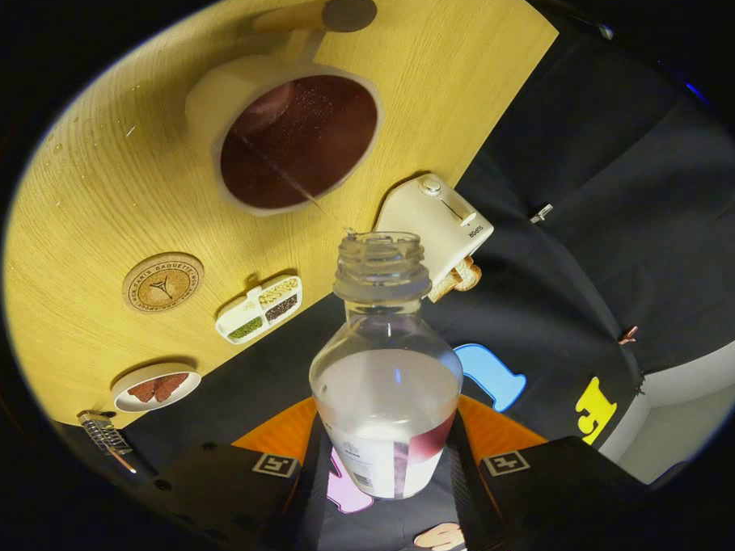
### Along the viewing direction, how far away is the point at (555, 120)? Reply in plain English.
That's 57.9 cm.

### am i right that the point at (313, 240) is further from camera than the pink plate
The camera can't see the pink plate from here.

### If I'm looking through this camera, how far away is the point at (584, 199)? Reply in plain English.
About 68.4 cm.

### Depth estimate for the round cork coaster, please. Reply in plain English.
The camera is 21.2 cm from the round cork coaster.

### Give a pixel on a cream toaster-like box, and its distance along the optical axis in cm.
(435, 224), 37.1 cm

